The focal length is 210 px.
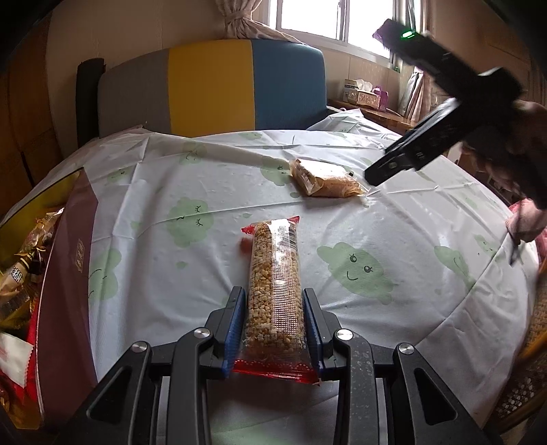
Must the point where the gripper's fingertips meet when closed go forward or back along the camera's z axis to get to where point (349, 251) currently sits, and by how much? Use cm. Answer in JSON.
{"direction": "forward", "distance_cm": 3.0}

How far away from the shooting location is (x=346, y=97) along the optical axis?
1.02 m

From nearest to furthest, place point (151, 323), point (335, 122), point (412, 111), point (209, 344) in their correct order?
point (209, 344)
point (151, 323)
point (335, 122)
point (412, 111)

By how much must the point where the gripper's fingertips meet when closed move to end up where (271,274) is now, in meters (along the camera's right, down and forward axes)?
(0.000, -0.016, -0.021)

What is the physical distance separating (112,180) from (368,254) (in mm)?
338

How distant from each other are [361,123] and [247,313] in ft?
2.81

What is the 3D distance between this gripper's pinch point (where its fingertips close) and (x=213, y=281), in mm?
38

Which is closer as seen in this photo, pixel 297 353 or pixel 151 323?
pixel 297 353

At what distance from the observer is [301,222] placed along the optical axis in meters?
0.18

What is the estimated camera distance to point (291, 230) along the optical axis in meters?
0.14

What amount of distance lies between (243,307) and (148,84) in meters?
0.98

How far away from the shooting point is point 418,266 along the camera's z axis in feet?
0.49

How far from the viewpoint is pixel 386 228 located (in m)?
0.19

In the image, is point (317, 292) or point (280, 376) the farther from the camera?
point (317, 292)

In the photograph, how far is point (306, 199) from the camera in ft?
0.69

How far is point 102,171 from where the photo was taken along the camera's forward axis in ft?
0.87

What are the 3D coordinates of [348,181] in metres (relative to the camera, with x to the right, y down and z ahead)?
(0.086, -0.064, 0.218)

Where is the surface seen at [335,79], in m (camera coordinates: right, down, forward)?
(0.418, -1.033, 1.025)

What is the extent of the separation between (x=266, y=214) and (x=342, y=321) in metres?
0.11

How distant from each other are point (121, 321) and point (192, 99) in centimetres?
89.6

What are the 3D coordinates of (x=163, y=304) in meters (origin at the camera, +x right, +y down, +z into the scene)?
(-0.067, 0.041, 0.115)

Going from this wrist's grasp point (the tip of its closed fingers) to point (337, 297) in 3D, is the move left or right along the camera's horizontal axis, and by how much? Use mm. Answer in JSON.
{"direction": "right", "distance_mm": 43}

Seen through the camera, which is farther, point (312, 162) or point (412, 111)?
point (412, 111)

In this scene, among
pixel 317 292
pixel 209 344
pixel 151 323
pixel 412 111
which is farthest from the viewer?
pixel 412 111

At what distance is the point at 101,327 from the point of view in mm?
98

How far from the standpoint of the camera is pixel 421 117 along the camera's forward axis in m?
1.10

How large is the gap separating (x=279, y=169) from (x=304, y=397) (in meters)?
0.24
